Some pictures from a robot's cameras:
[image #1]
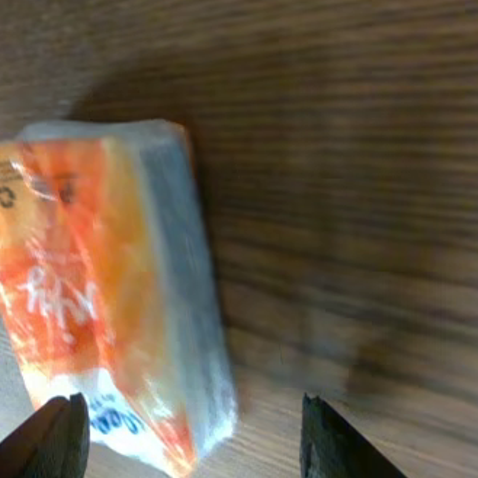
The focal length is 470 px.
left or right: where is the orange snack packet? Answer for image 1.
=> left
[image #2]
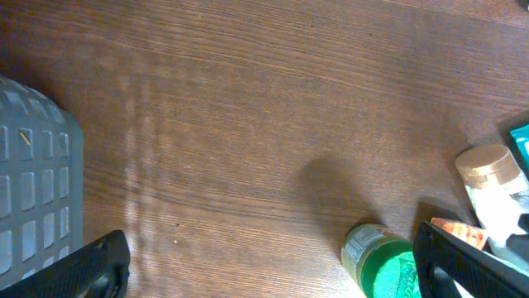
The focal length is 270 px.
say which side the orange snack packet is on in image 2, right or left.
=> right
